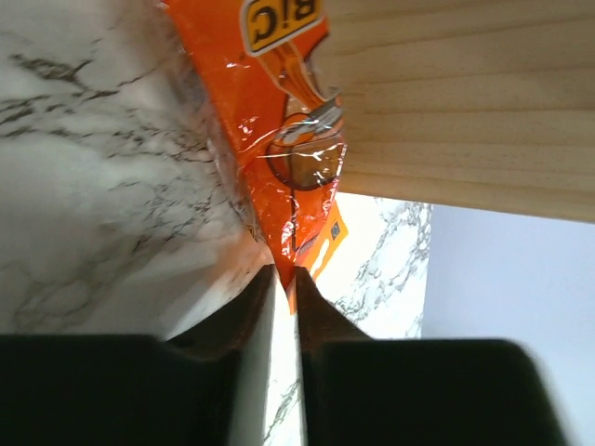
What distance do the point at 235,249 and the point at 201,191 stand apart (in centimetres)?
3.3

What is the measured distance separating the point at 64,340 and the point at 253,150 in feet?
0.32

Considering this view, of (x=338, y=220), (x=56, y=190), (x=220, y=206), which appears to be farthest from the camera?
(x=338, y=220)

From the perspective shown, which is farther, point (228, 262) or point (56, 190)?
point (228, 262)

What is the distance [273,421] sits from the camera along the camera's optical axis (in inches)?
4.38

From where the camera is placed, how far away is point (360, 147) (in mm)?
182

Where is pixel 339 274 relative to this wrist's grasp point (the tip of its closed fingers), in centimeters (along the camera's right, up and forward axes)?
(3.4, -1.4, 10.7)

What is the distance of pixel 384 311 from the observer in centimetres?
36.8

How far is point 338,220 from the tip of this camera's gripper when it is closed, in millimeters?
60

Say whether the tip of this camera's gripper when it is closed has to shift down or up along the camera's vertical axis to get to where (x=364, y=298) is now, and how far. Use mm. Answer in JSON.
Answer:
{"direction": "down", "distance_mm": 42}

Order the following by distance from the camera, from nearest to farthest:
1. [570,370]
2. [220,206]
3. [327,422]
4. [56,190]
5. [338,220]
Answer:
1. [327,422]
2. [56,190]
3. [220,206]
4. [338,220]
5. [570,370]

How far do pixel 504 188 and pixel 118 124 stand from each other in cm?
14.7

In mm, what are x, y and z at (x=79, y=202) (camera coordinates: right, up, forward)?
(-60, 7, 98)

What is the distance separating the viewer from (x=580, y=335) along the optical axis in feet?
1.60

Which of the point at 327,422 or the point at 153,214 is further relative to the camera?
the point at 153,214

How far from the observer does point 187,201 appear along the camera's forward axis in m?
0.13

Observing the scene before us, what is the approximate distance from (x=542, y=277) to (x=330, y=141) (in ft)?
1.58

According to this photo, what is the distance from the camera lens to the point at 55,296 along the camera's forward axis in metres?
0.10

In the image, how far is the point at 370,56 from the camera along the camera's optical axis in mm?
163

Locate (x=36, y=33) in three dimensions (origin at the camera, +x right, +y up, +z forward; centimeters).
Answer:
(-6.1, 4.5, 8.4)

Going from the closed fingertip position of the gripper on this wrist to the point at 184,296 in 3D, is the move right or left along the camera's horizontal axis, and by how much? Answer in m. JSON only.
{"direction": "left", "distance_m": 0.037}

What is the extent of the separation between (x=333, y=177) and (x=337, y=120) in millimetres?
23

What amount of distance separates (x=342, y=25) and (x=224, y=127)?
89 mm

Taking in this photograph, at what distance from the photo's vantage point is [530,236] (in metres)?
0.48

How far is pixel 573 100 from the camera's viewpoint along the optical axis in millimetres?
130

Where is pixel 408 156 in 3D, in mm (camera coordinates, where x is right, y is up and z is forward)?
(51, 33, 170)

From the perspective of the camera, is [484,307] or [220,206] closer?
[220,206]
